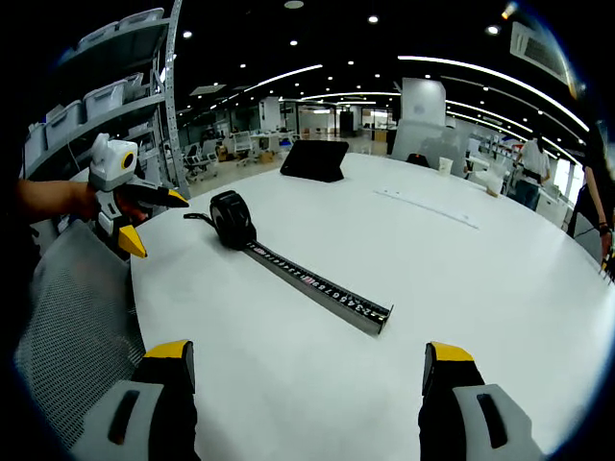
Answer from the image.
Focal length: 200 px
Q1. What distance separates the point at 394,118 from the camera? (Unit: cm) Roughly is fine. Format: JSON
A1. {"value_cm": 466}

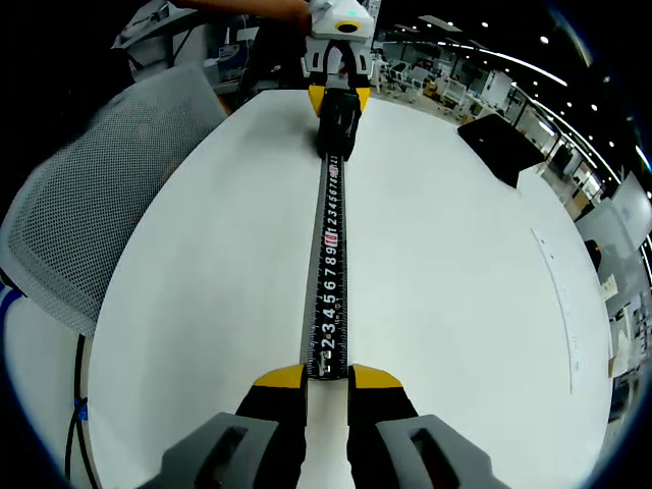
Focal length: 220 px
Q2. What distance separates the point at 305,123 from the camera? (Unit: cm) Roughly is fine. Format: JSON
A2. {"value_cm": 31}

